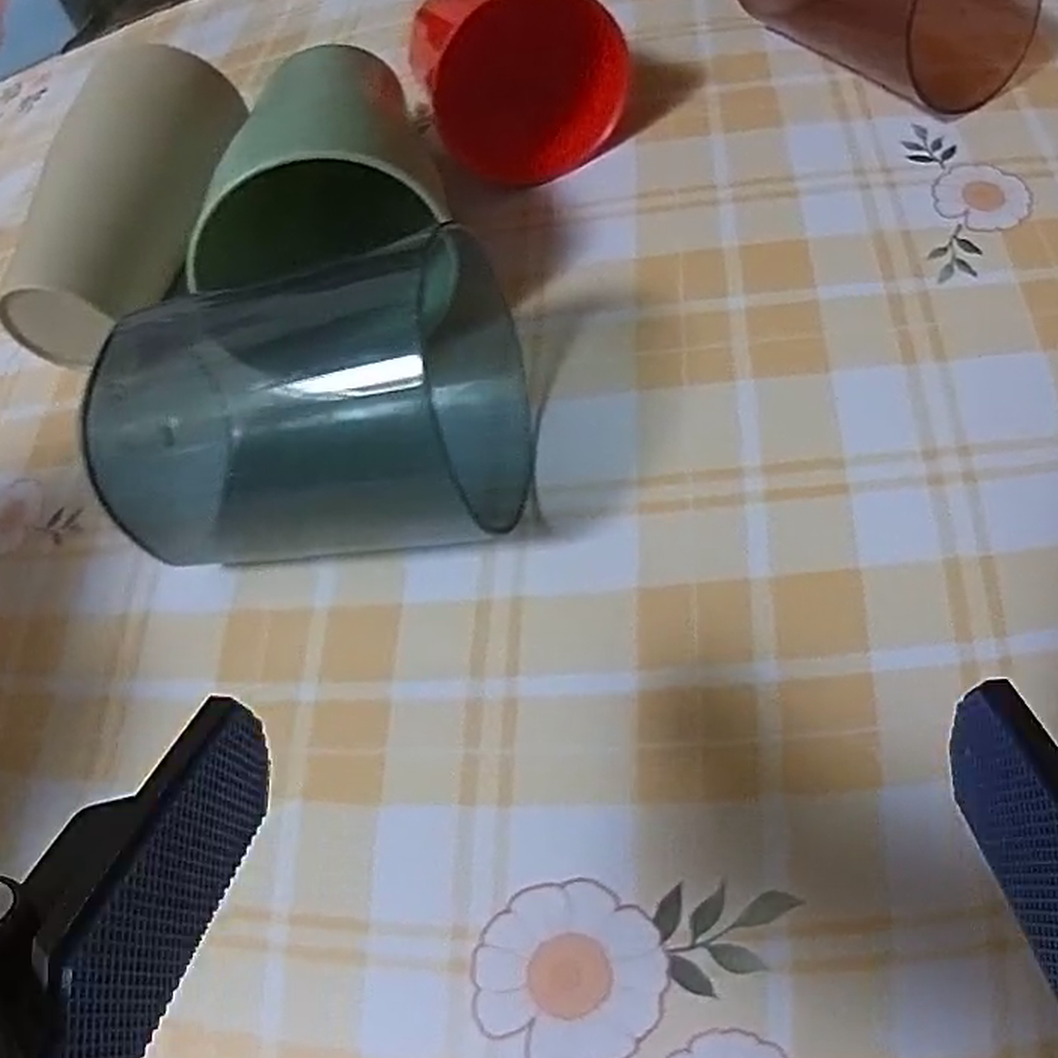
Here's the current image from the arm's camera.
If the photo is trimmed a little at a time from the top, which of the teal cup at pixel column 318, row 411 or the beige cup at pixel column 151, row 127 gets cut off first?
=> the beige cup
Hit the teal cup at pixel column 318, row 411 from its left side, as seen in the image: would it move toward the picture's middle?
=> yes
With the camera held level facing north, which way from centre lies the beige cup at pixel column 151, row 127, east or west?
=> west
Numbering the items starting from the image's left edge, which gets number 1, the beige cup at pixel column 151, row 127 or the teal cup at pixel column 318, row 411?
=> the beige cup
